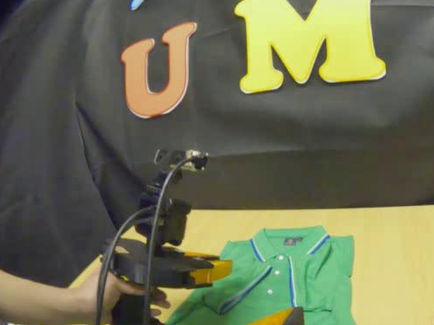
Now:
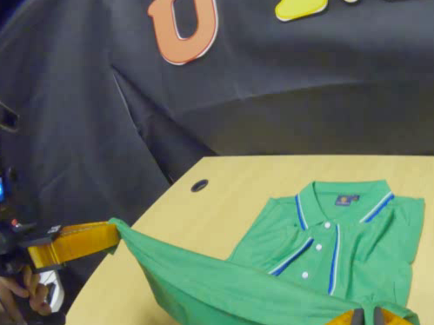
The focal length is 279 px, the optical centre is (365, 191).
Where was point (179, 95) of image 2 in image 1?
[138, 146]
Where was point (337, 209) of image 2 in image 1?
[287, 247]
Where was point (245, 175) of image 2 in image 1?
[198, 224]
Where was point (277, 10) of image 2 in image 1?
[241, 83]
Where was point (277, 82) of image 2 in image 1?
[233, 144]
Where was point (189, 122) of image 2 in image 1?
[144, 173]
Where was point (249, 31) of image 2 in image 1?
[213, 97]
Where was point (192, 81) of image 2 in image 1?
[153, 135]
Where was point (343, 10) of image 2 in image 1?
[294, 90]
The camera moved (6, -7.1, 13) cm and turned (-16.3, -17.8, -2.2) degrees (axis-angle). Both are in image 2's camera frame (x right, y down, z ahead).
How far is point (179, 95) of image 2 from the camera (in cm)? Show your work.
Match in image 1: (138, 146)
Lens distortion: too large to triangulate
Depth by eye ≈ 61.0 cm
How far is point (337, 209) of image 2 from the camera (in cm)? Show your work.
Match in image 1: (287, 247)
Lens distortion: too large to triangulate
Depth by eye ≈ 46.6 cm
